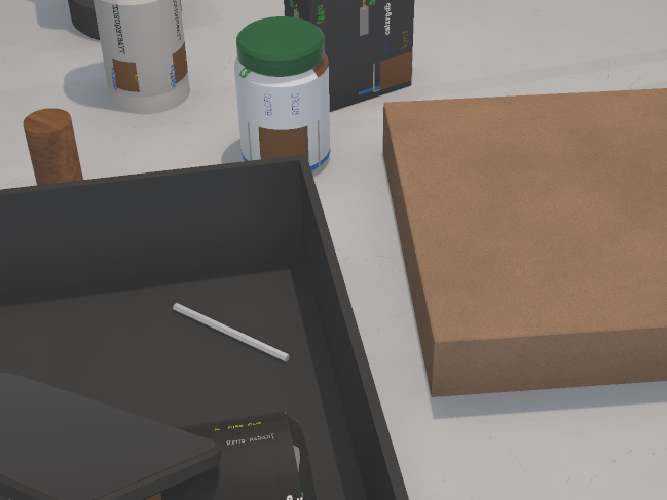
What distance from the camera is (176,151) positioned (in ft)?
2.535

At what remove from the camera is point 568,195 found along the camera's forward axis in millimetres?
655

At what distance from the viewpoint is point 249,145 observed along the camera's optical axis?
2.407ft

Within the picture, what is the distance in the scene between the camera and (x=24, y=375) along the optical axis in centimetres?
60.1

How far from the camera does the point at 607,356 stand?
576mm

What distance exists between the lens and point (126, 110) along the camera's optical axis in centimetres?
81.2

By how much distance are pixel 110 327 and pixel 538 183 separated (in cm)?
27.1

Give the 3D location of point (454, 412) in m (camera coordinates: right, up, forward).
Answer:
(0.065, -0.087, 0.578)

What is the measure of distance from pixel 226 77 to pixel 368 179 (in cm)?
17.5

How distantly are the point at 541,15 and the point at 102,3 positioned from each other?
37.7 cm

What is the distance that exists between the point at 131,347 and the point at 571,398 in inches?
9.71

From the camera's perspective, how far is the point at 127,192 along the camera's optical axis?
0.623 m

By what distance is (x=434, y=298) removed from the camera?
0.585 meters

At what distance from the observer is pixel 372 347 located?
61.7 cm

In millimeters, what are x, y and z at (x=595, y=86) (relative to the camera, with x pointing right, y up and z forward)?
(202, 126, 834)

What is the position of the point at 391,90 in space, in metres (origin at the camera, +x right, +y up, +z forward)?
(0.044, 0.122, 0.829)

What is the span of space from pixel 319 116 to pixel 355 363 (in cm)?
25.5

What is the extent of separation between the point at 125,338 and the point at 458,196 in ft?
0.701
